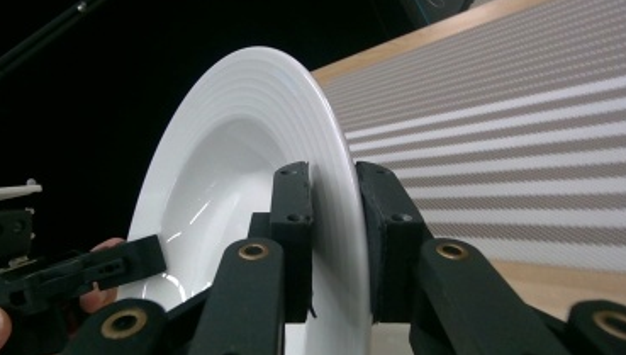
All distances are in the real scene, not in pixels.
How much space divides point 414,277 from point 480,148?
0.247 m

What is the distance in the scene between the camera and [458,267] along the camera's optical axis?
6.5cm

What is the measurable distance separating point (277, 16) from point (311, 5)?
13.2cm

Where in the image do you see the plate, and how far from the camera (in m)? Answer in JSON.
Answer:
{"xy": [240, 138], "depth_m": 0.181}

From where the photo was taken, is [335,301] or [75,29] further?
[75,29]

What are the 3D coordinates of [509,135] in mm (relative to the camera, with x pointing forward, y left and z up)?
(282, -148, 32)

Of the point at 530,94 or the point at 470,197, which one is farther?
the point at 530,94

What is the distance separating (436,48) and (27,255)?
452mm

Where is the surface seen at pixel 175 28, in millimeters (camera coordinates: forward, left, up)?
(1191, 454, 493)

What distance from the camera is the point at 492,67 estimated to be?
353 mm

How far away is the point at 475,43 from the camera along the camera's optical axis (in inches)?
15.77

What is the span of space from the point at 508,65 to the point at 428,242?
0.329m

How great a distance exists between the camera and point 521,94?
303 mm

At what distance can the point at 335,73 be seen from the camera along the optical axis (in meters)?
0.597

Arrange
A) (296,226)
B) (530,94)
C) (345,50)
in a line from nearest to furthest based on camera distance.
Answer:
1. (296,226)
2. (530,94)
3. (345,50)

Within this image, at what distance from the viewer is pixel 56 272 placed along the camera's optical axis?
0.647 feet

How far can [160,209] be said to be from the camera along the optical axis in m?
0.216

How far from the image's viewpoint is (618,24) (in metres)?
0.292
